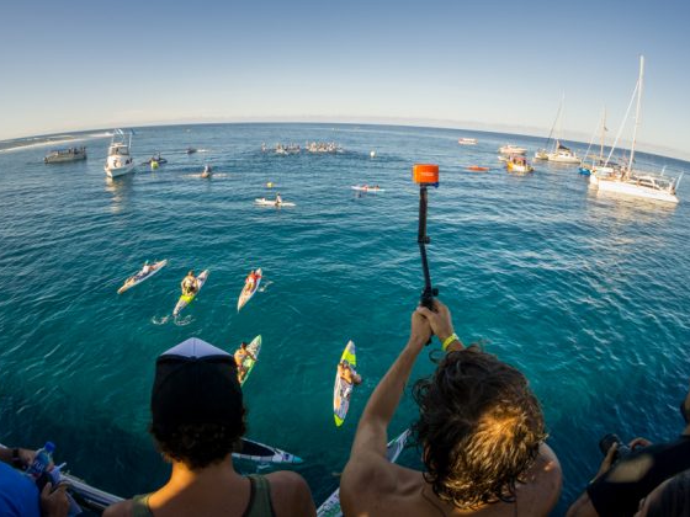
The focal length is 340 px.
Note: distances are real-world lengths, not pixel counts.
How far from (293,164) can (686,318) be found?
231ft

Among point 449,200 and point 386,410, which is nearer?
point 386,410

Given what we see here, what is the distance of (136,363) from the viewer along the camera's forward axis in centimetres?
1659

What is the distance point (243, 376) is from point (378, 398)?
1453cm

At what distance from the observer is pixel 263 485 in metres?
2.52

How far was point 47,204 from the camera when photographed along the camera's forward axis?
47.2 m

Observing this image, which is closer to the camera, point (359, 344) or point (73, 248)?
point (359, 344)

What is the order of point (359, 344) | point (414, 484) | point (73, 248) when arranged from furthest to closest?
point (73, 248) > point (359, 344) > point (414, 484)

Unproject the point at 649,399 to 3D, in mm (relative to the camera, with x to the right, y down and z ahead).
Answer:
(13882, 6438, 15989)

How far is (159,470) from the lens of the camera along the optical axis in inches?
449

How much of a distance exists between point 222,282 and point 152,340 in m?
7.21

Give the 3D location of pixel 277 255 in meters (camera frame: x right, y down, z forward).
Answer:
(-5.92, -0.27, 29.52)

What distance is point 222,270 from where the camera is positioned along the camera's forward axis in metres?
26.7

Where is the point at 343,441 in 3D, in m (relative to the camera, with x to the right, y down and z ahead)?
(-0.09, 6.95, 12.90)

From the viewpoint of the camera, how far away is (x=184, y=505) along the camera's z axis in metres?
2.32

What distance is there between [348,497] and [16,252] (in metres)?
41.6

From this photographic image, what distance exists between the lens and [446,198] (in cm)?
5259

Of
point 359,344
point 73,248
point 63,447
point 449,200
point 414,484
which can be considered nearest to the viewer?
point 414,484

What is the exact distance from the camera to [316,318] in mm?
20669

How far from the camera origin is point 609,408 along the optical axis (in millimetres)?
15242

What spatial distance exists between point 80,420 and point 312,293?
45.0ft

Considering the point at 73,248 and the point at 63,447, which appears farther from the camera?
the point at 73,248

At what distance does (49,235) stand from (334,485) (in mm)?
39871
